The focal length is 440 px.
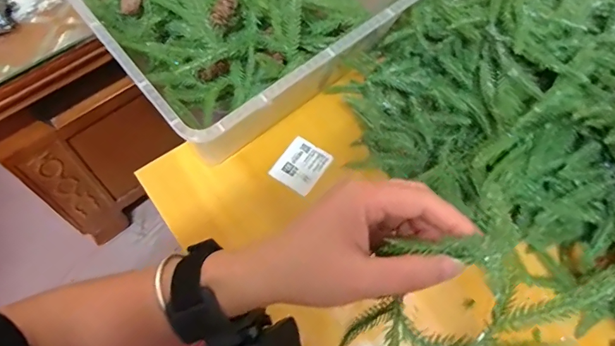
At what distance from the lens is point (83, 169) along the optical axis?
723 mm

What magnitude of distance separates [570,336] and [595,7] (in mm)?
295

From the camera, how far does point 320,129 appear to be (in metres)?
0.512

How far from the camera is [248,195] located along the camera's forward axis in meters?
0.467

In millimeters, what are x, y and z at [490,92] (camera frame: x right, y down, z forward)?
(168, -76, 420)

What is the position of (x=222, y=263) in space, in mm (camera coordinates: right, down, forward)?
(-52, 54, 265)

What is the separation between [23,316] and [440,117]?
0.399 meters

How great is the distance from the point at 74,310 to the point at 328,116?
0.335m

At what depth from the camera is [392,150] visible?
1.482 ft

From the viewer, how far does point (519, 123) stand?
1.243ft

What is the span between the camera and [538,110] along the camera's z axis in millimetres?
371

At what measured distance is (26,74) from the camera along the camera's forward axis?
506 millimetres

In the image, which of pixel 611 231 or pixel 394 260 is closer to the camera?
pixel 394 260

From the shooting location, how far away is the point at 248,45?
1.339 ft

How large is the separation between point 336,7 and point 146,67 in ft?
0.701

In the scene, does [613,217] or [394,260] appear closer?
[394,260]

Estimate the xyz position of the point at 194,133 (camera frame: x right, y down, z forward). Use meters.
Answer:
(-0.089, -0.031, 0.338)

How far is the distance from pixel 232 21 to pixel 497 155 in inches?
10.69

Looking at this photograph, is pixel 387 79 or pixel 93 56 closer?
pixel 387 79

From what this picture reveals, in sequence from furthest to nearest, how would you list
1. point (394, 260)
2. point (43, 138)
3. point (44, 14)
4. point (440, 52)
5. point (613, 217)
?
point (43, 138) → point (44, 14) → point (440, 52) → point (613, 217) → point (394, 260)

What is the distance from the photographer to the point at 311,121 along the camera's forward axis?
1.687ft

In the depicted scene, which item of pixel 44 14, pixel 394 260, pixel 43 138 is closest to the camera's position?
pixel 394 260

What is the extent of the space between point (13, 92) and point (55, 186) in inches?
9.37
